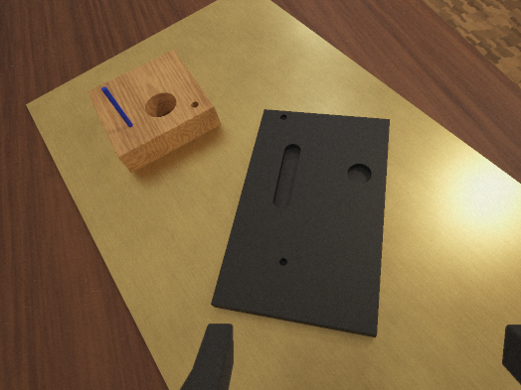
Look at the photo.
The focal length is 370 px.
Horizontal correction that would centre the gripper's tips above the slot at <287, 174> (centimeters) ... 17 cm
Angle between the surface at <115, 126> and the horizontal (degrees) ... 0°
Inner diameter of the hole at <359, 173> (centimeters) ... 2 cm
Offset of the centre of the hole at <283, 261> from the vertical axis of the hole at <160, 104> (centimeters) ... 21 cm
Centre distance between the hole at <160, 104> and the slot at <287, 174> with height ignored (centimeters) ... 15 cm
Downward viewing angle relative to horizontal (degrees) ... 61°
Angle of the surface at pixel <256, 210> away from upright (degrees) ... 90°
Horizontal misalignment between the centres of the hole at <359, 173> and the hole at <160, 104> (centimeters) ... 21 cm
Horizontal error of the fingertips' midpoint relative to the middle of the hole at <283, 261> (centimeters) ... 9 cm
